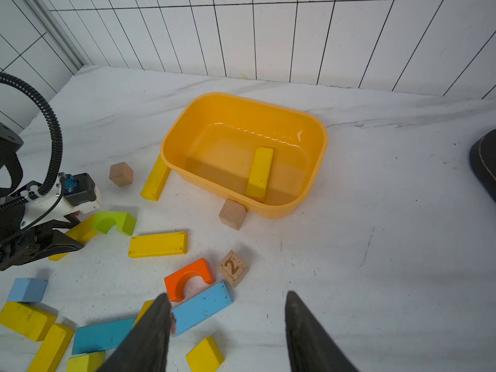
**Question:** Put a dot at the midpoint of the yellow bar block seen at (21, 318) and the yellow cube seen at (205, 358): is the yellow cube seen at (205, 358) to the dot's left or right?
**Answer:** right

**Question:** Measuring horizontal pixel position from the image's left edge, is the yellow bar block seen at (21, 318) nearer to that edge than the yellow cube seen at (205, 358)?
**Answer:** yes

